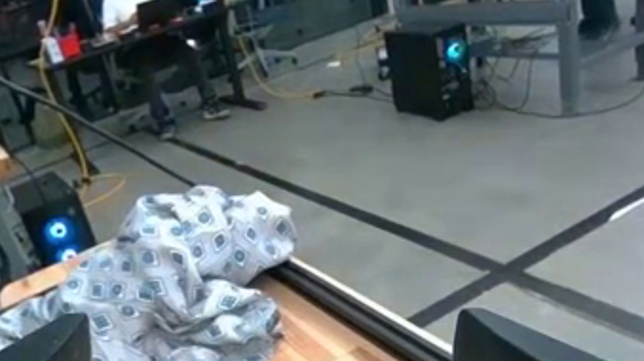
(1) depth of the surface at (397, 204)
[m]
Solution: 2.83 m
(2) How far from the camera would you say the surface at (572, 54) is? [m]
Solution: 3.28 m
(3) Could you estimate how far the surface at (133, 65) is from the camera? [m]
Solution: 4.46 m
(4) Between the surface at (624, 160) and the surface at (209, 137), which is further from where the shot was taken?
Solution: The surface at (209, 137)
